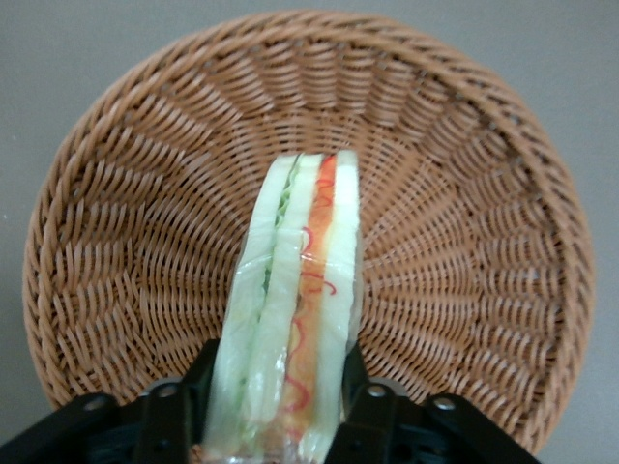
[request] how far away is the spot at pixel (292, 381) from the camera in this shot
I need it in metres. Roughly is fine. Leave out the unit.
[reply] 0.13
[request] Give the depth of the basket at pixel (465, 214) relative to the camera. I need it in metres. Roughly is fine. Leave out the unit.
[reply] 0.23
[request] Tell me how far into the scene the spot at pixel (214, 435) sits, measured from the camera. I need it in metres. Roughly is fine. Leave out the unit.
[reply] 0.13
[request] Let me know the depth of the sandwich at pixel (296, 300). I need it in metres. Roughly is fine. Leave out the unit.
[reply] 0.14
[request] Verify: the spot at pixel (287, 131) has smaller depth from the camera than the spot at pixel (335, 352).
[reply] no
